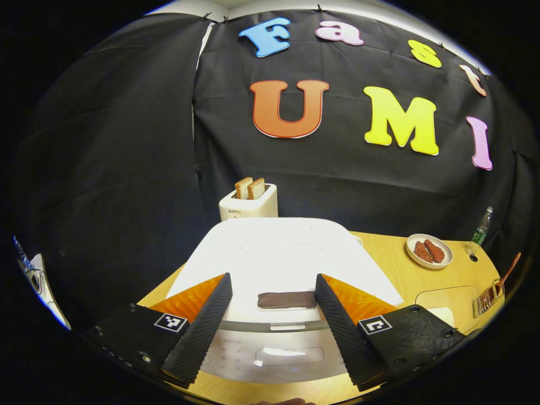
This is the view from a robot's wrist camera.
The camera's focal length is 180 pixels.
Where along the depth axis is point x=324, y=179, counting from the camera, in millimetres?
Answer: It's about 680 millimetres away.
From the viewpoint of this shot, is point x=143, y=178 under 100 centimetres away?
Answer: Yes
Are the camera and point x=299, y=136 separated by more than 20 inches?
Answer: Yes
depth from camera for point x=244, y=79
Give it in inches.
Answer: 23.8 inches, roughly.
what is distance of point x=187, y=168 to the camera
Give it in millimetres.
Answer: I'd say 743 millimetres.
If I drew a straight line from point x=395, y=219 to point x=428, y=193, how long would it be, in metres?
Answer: Around 0.213 metres, point to point.
